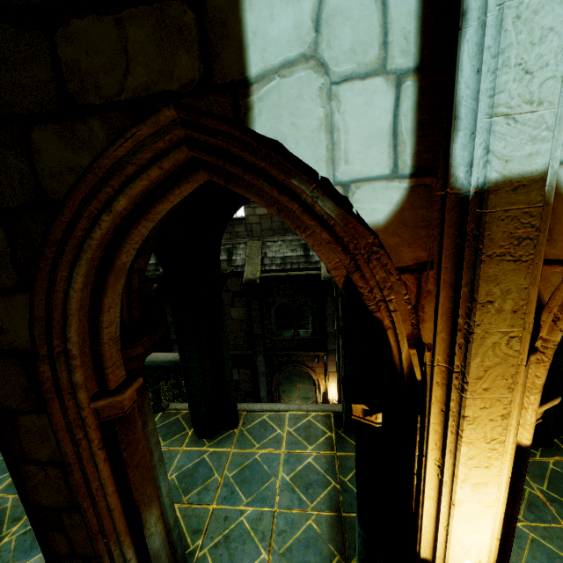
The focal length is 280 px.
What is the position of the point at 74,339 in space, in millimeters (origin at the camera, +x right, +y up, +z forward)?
(-1414, -393, 1922)

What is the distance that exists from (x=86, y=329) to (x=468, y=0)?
2.79m

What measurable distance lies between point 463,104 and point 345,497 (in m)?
5.01

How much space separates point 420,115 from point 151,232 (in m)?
2.19

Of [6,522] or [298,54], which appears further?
[6,522]

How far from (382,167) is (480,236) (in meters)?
0.54

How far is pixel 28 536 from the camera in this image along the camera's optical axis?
13.2ft

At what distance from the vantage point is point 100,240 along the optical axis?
1750 millimetres

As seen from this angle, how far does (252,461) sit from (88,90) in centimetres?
545

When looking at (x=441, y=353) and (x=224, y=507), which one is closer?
(x=441, y=353)

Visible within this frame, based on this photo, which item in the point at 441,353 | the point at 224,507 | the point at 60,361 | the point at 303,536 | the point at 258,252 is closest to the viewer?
the point at 441,353

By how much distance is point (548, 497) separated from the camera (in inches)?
158

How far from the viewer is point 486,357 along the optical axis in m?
1.40

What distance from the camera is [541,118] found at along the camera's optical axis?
1116 mm

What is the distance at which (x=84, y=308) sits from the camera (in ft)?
6.50

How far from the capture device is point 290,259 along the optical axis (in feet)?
46.6

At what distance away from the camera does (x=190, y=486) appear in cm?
458

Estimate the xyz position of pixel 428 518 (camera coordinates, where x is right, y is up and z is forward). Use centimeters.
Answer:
(97, -156, 185)

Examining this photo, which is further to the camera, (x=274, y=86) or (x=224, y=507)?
(x=224, y=507)

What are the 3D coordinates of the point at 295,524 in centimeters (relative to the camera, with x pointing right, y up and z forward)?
(19, -338, 391)

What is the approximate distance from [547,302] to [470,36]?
1.29 meters

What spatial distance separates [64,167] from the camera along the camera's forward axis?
1.52 metres

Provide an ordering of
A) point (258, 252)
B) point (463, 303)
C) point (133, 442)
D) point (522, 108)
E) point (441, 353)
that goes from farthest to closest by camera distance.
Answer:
point (258, 252) → point (133, 442) → point (441, 353) → point (463, 303) → point (522, 108)
